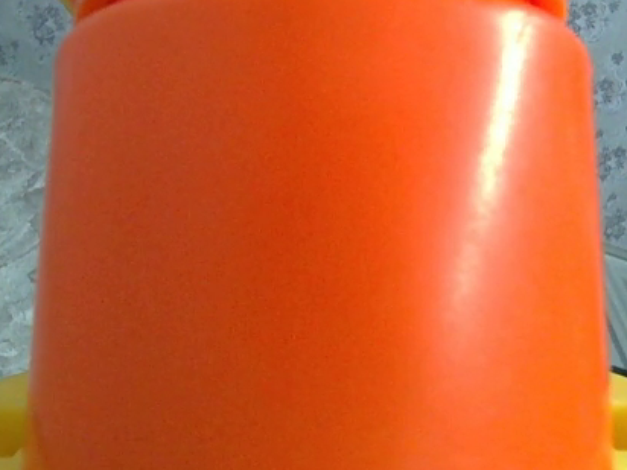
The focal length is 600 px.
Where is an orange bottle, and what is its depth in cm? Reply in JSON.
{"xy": [320, 288], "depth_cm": 4.6}
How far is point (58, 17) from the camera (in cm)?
64.6
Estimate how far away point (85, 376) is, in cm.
5.2
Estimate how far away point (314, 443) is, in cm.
4.5
